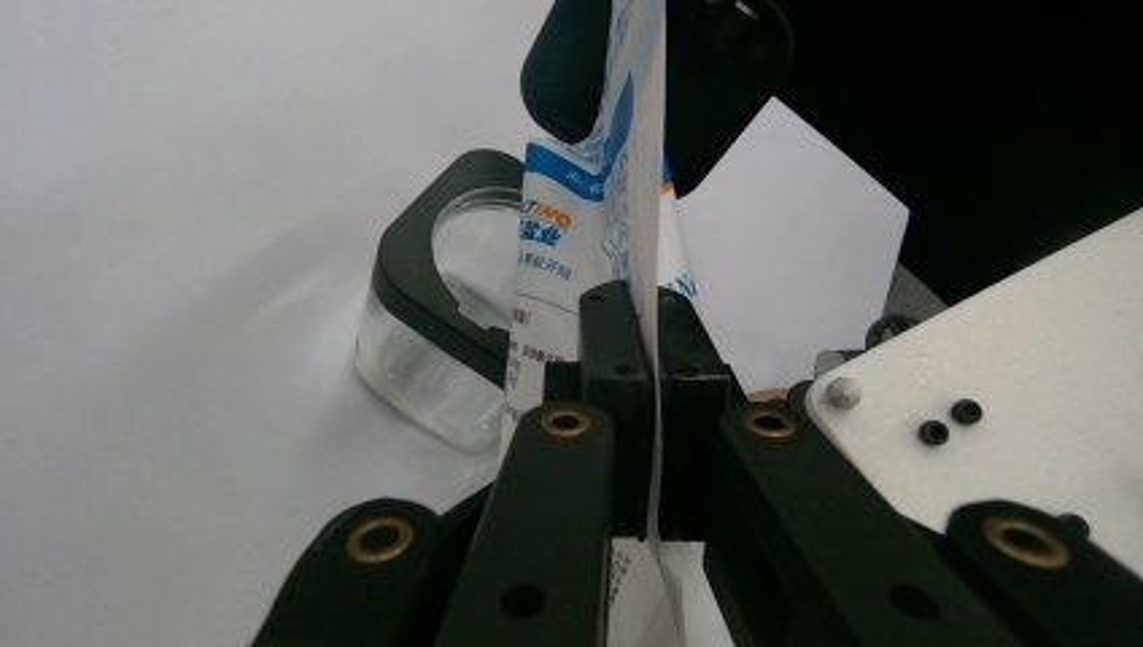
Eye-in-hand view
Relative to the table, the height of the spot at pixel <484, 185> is 8.1 cm.
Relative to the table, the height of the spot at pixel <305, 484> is 0.0 cm.
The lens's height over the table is 22.6 cm.
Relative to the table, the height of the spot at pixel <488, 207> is 7.7 cm.
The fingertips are 14.1 cm off the table.
